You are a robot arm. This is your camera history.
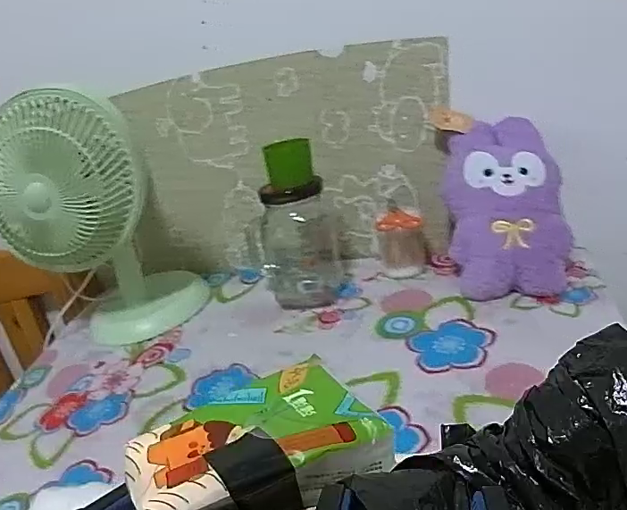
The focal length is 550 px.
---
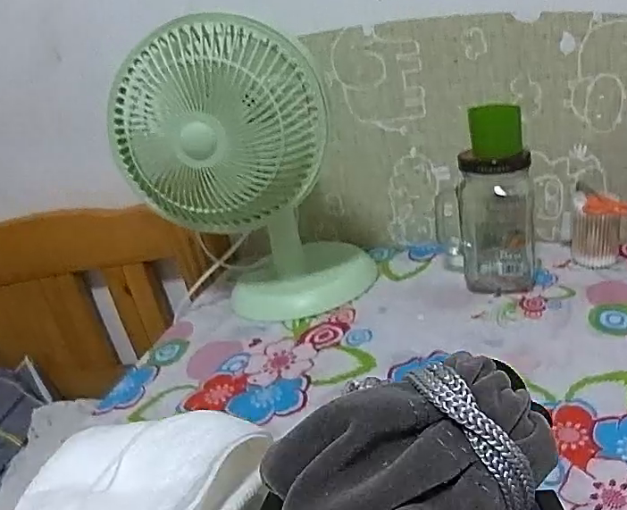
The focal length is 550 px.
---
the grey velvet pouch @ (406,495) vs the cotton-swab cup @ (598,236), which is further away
The cotton-swab cup.
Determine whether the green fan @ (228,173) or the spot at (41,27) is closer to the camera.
The green fan @ (228,173).
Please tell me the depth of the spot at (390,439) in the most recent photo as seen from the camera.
9.7 cm.
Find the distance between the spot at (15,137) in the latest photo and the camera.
83.7 cm.
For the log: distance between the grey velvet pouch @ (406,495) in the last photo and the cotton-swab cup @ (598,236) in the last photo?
53.7 cm.
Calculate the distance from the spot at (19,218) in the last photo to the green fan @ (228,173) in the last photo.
59.6 cm.
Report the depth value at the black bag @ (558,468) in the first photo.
10.5 cm.
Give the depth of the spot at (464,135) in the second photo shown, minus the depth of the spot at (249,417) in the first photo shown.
47.8 cm.
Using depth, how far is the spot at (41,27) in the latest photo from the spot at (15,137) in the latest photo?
19.7 cm.
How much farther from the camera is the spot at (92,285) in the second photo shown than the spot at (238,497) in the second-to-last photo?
77.4 cm.
